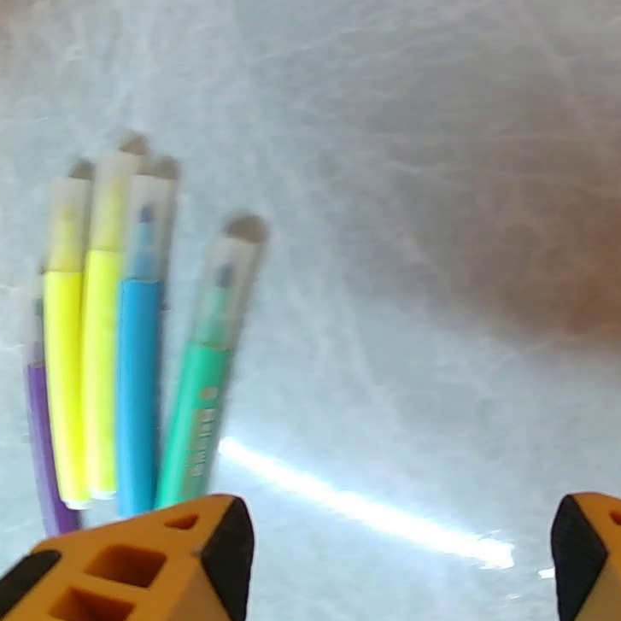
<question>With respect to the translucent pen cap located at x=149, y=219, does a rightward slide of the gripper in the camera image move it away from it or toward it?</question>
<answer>Away from it</answer>
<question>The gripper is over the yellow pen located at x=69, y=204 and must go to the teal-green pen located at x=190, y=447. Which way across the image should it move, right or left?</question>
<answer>Right</answer>
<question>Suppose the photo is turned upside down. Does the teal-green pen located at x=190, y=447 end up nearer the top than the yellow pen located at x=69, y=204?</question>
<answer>Yes</answer>
